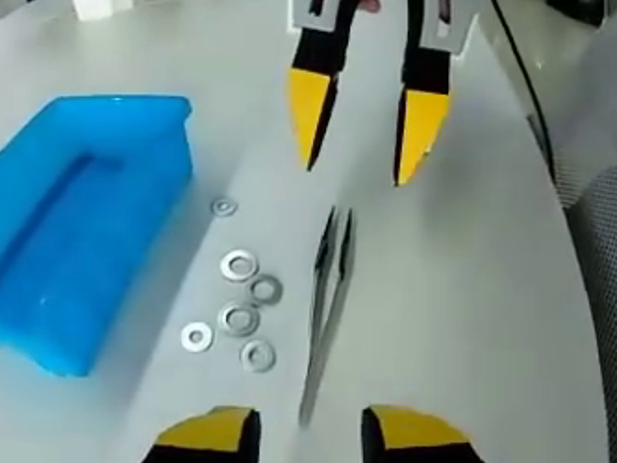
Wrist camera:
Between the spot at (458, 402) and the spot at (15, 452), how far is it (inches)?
8.3 in
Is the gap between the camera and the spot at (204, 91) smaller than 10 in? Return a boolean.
false
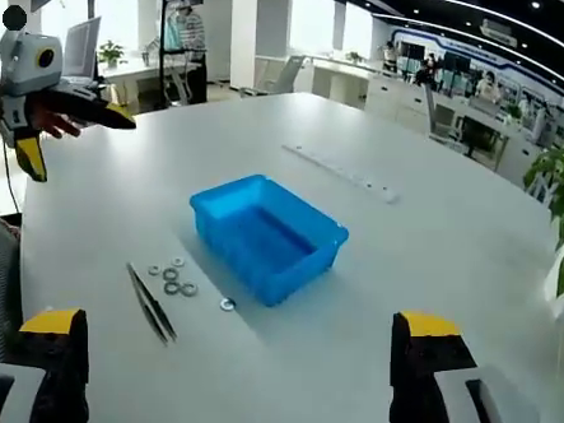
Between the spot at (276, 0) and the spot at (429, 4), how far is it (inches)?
140.6 in
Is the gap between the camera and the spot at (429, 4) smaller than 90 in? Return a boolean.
false
